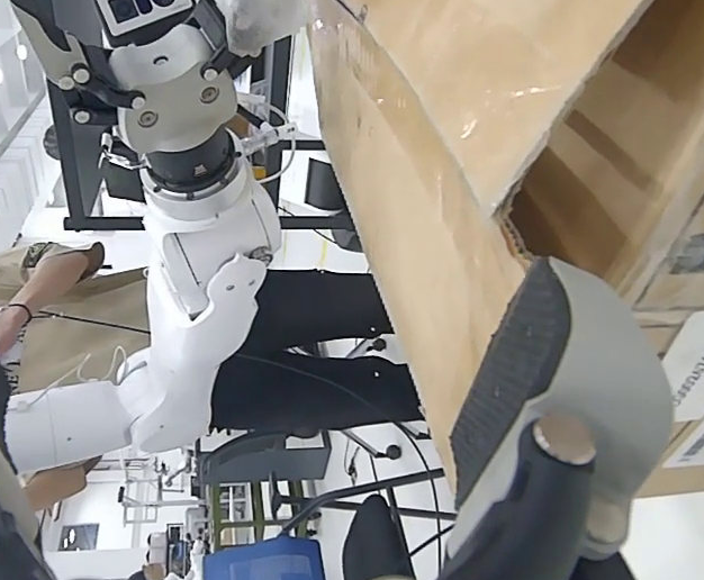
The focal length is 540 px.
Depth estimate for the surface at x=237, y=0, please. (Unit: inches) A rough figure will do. It's 11 inches away.
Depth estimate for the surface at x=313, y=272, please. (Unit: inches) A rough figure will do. It's 43 inches away.
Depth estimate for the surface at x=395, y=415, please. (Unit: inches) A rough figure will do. It's 42 inches away.
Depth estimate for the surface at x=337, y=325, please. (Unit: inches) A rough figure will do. It's 42 inches away.
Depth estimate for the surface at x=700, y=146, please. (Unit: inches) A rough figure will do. It's 4 inches away.
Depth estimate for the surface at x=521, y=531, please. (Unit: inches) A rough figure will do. It's 3 inches away.
